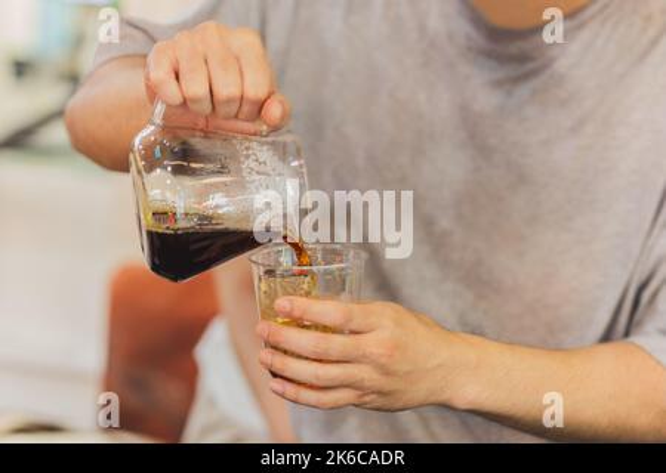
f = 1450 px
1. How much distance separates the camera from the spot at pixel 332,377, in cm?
Roughly 98.3 centimetres.
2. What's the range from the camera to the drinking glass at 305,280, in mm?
Close to 993 millimetres.
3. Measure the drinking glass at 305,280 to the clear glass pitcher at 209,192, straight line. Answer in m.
Estimated: 0.096 metres.
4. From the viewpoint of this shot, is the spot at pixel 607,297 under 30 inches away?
nope
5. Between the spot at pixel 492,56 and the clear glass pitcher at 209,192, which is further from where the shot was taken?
The spot at pixel 492,56 is the farther one.
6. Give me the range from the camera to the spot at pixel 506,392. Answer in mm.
1125 millimetres or so.
